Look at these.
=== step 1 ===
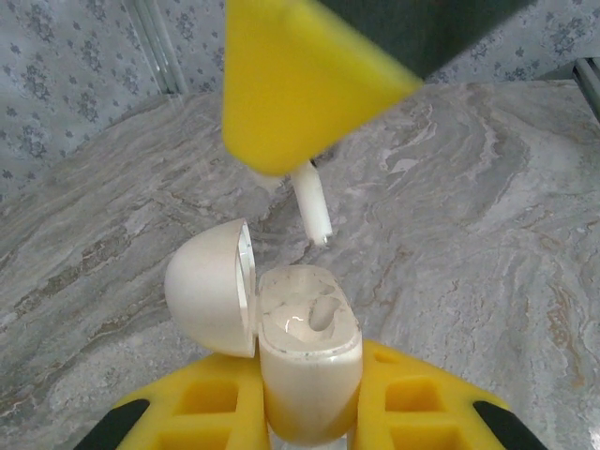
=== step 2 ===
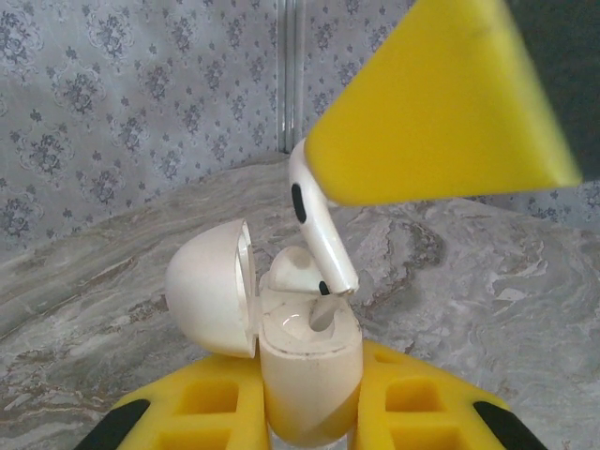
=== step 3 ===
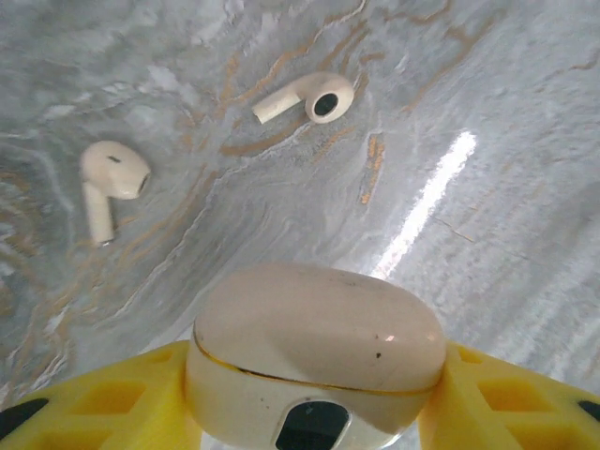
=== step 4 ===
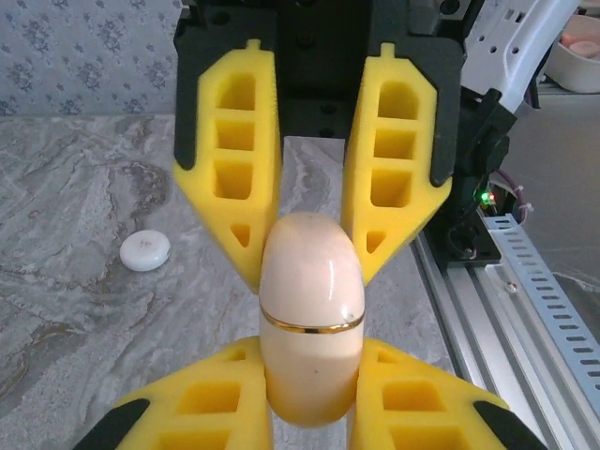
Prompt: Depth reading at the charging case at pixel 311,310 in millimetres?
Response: 68

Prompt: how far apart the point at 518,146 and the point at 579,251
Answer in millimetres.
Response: 211

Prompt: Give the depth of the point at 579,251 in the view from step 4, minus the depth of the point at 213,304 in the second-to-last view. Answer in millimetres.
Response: 342

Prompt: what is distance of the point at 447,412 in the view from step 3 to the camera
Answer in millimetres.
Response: 66

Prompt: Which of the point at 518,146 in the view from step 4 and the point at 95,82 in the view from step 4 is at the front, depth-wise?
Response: point at 518,146 in the view from step 4

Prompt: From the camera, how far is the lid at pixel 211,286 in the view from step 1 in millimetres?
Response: 65

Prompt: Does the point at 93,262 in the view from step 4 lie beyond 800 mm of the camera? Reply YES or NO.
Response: NO

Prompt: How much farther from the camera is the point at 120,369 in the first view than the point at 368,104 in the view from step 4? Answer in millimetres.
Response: 163

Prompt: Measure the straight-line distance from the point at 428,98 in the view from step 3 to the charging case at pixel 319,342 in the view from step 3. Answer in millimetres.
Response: 95

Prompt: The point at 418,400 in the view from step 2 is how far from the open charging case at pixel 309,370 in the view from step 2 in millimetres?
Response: 23

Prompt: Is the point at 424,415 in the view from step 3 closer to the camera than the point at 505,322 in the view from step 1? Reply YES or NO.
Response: YES

